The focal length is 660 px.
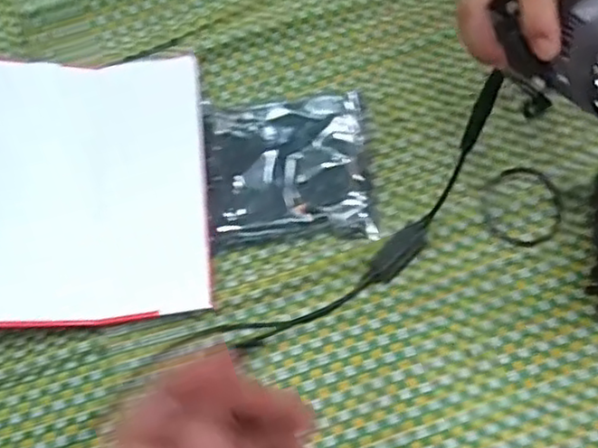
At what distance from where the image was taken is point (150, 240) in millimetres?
586

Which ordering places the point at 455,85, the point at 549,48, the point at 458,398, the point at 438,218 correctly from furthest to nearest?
the point at 455,85
the point at 438,218
the point at 458,398
the point at 549,48

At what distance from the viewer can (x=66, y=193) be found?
0.58 m

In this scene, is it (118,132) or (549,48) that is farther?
(118,132)

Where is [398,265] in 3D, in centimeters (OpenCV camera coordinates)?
(9.3, 3.8, 62.1)

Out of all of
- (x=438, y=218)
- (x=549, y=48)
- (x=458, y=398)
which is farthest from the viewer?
(x=438, y=218)

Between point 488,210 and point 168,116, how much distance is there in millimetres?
320

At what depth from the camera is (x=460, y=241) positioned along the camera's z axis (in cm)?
63.0

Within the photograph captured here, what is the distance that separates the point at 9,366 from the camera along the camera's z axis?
1.923ft

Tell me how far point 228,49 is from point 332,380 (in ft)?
1.23

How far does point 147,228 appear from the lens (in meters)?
0.59

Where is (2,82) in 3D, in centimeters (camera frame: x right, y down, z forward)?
(-27.5, -13.1, 61.3)

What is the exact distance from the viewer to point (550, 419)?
56.1cm

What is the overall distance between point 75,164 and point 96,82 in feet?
0.33

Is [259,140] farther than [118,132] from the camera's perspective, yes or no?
Yes

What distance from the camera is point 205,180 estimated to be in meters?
0.62

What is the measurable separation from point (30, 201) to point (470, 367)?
41.0 cm

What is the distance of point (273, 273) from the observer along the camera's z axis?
617 mm

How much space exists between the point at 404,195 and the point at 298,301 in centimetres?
15.2

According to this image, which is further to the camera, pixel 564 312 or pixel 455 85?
pixel 455 85

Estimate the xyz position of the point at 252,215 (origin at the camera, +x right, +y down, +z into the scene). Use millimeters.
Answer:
(-45, -8, 650)

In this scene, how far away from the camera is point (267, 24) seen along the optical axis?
2.403 ft

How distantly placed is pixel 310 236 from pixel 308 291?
0.06m
